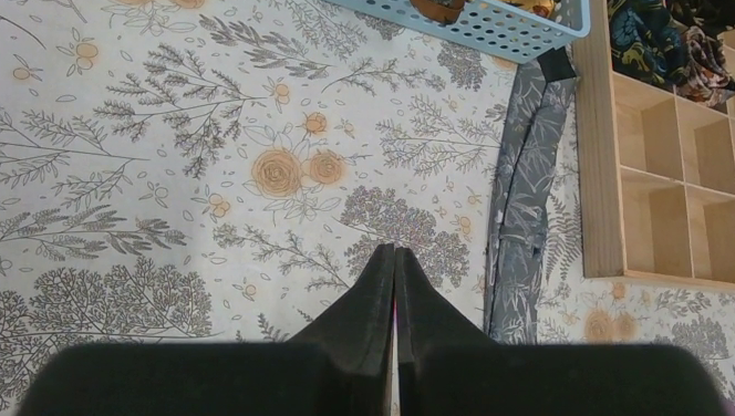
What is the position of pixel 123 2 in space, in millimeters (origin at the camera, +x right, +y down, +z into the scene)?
(-182, -154, 364)

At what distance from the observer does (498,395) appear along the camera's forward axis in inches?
1.22

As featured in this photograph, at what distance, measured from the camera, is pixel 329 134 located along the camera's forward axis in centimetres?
40.9

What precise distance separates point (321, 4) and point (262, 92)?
0.106 meters

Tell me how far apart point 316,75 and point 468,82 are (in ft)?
0.534

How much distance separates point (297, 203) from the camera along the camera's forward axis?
387 millimetres

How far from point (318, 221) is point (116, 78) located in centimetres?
18.0

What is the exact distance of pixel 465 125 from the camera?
467mm

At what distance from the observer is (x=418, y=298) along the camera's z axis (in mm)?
101

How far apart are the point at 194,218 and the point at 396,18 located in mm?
257

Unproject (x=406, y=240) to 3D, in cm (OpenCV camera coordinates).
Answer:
(3.5, 2.8, 41.9)

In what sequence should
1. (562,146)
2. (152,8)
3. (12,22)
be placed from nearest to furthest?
(12,22) → (152,8) → (562,146)

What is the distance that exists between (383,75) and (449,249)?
6.78 inches

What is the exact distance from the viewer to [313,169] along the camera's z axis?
1.303 feet

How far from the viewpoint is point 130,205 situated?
13.42 inches

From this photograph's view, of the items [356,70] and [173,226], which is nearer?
[173,226]

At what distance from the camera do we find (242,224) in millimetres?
368

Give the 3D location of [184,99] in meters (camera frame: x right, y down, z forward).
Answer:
(-0.138, -0.083, 0.368)

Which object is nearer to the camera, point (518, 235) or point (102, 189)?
point (102, 189)

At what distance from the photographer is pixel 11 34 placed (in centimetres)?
33.3

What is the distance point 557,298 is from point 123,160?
406 millimetres

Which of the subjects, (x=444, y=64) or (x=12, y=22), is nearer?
(x=12, y=22)

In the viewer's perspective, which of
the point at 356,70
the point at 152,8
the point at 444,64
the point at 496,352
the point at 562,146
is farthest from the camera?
the point at 562,146
